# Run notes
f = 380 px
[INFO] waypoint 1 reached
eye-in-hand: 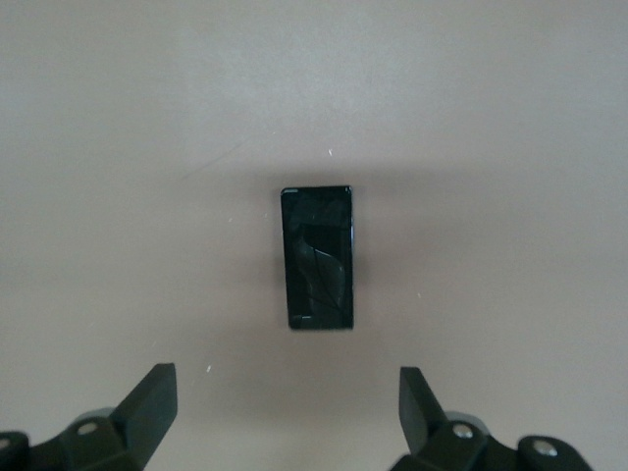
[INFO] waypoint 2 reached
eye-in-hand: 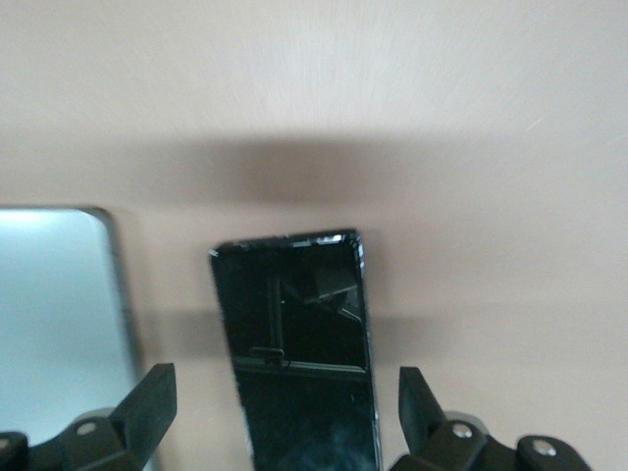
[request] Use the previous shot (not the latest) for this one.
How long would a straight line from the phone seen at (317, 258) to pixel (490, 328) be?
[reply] 210 mm
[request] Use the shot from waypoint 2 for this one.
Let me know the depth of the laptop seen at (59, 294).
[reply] 183 mm
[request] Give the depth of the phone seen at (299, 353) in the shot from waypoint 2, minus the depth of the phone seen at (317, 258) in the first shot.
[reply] -215 mm
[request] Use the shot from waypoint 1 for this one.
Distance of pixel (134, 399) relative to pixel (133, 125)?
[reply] 319 mm
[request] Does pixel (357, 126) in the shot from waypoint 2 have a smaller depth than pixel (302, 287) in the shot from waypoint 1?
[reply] yes
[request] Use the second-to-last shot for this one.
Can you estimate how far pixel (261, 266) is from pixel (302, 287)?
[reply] 50 mm
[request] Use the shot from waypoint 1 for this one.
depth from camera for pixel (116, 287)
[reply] 414 mm
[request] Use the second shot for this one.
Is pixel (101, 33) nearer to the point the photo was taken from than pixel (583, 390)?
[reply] yes
